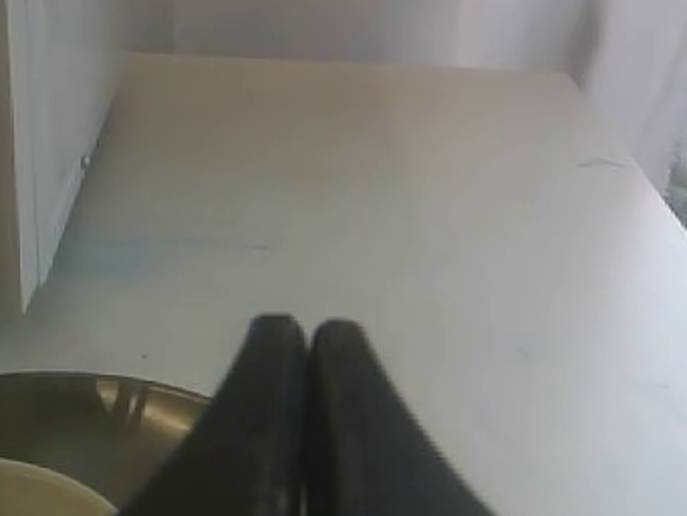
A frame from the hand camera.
distance camera the point at (375, 67) -> ~75.4 cm
Less than 20 cm from the camera: is that where the point at (7, 158) is? (yes/no) -> no
Measure how far the point at (375, 67) and the point at (7, 158) are from each other. -> ~43.3 cm
Answer this for the image: the point at (671, 307) closer to the camera than the point at (617, 196)? (yes/no) -> yes
